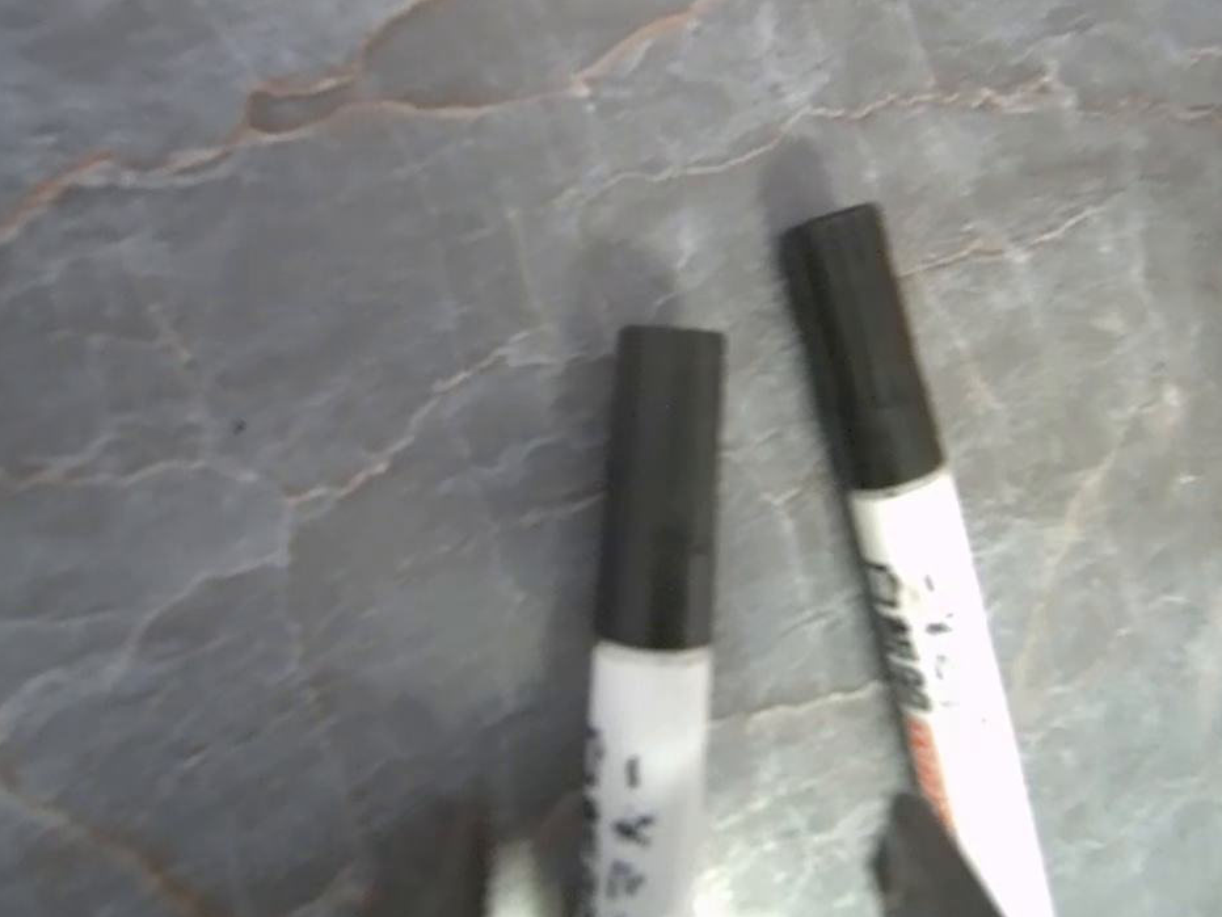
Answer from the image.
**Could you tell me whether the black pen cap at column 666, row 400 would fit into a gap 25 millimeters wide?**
yes

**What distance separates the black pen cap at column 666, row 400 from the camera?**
approximately 103 millimeters

